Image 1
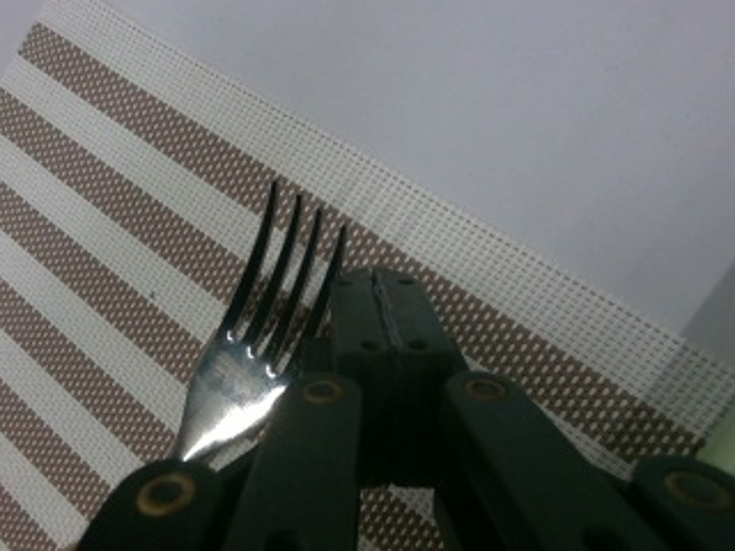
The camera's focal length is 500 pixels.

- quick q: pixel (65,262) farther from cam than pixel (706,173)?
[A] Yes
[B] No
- A
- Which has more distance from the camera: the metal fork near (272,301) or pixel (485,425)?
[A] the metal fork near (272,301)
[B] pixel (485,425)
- A
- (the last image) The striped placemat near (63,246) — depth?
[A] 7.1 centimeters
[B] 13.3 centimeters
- B
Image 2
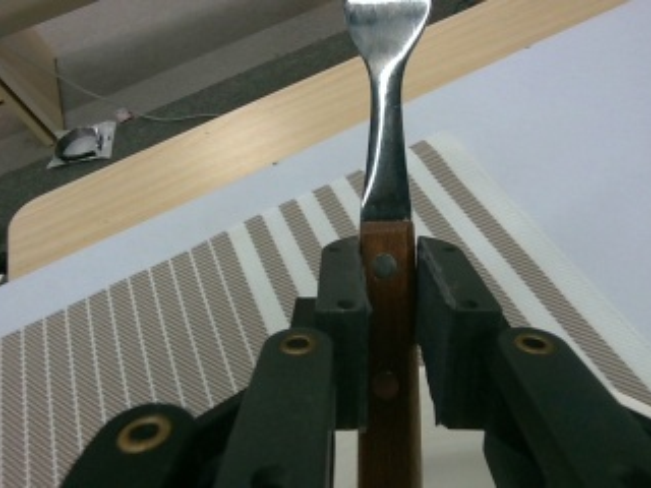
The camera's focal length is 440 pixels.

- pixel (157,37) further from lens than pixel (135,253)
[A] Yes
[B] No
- A
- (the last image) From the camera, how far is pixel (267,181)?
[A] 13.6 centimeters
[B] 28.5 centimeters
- B
